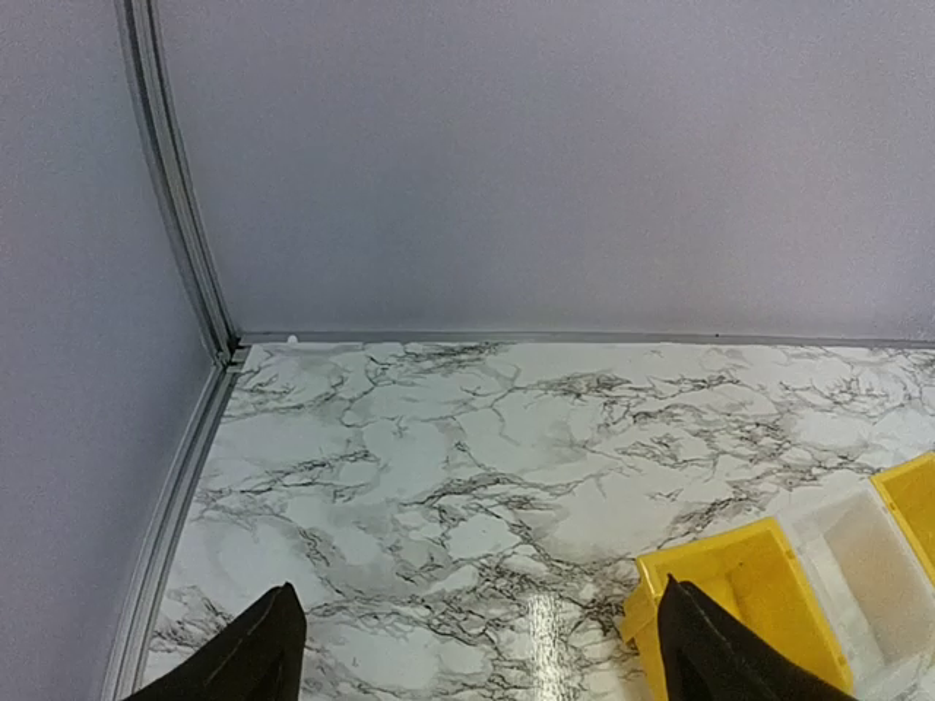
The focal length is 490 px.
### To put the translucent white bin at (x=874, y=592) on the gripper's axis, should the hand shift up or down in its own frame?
down

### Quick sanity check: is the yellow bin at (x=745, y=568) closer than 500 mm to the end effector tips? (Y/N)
Y

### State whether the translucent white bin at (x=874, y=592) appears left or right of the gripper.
right

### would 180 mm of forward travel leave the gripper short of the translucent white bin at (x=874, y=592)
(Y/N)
N

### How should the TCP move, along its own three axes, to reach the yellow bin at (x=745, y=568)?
210 mm to the right / 197 mm down / 166 mm forward

